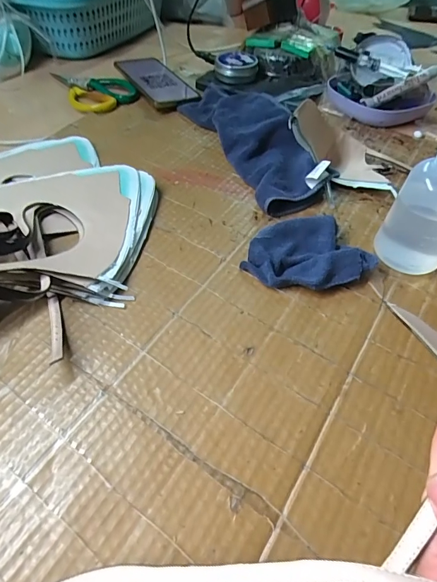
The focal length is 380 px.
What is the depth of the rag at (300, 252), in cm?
36.7
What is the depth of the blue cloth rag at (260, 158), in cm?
48.6
